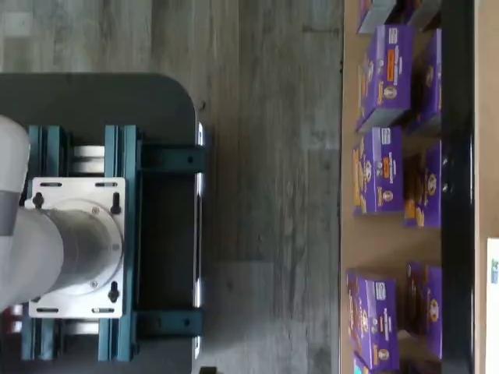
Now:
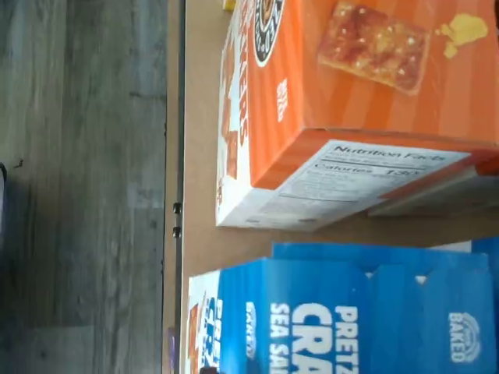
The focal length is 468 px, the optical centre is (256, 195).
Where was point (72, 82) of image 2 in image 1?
[247, 21]
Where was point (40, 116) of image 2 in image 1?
[219, 58]
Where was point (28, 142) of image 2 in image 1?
[209, 85]
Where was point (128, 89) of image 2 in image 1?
[301, 24]
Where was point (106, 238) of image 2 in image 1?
[282, 180]
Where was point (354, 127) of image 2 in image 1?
out of view
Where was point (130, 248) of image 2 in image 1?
[305, 190]
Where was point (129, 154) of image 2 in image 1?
[302, 95]
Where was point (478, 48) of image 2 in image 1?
out of view
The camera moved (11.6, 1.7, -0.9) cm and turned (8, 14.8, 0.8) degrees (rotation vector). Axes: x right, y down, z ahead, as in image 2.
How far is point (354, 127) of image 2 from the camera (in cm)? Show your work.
Same point in image 1: out of view, so can't triangulate
Depth by eye: about 14.0 cm
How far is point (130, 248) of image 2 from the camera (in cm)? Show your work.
Same point in image 1: (305, 190)
Lens distortion: small
Corrected for the turn = (305, 190) rotated by (-8, -14.8, -0.8) degrees = (183, 256)
Disparity in x = 183 - 130 = 53 px
Pixels from centre = 183 - 256 = -73 px
Depth = (focal length * move right - pixels from centre * move ahead) / disparity = (468 * 11.6 - (-73) * (-0.9)) / 53 = (5428.8 - 65.7) / 53 = 5363.1 / 53 = 101.2 cm
